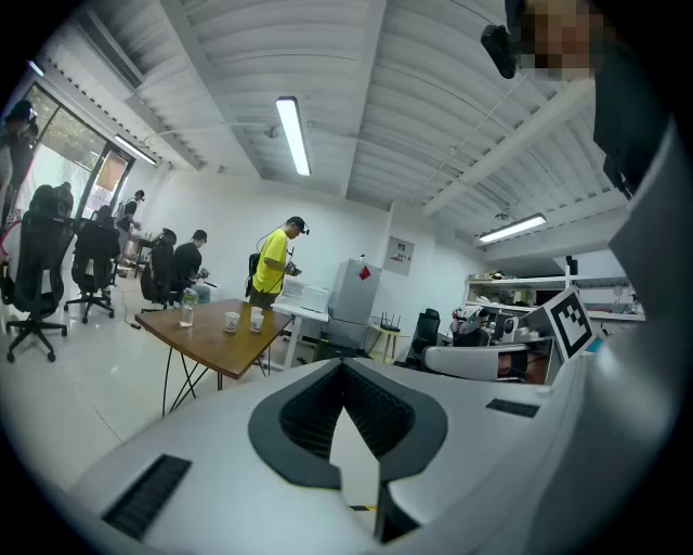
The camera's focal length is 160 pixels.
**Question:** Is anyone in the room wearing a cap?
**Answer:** Yes, a person standing in the middle of the room has a dark cap on.

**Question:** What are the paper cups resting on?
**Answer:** The brown wooden table.

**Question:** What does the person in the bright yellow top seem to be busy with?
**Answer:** They are standing and looking down at something in their hands, though it isn't clear exactly what the task is.

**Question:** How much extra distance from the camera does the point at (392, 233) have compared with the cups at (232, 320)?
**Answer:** about 2.09 m

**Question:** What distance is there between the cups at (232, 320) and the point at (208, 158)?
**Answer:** about 4.09 m

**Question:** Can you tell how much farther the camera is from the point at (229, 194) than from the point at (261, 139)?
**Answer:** about 0.81 m

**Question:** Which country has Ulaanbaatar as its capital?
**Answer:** Ulaanbaatar is the capital of Mongolia.

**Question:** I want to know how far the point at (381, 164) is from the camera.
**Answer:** about 2.14 m

